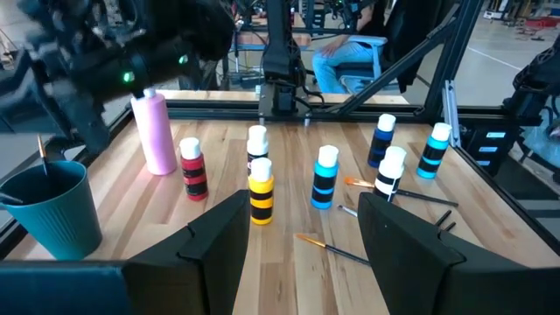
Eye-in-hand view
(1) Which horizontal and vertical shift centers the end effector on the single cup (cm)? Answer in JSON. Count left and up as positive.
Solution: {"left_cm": 25.1, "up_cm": -9.5}
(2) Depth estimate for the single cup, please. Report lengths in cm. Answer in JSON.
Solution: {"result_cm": 29.5}
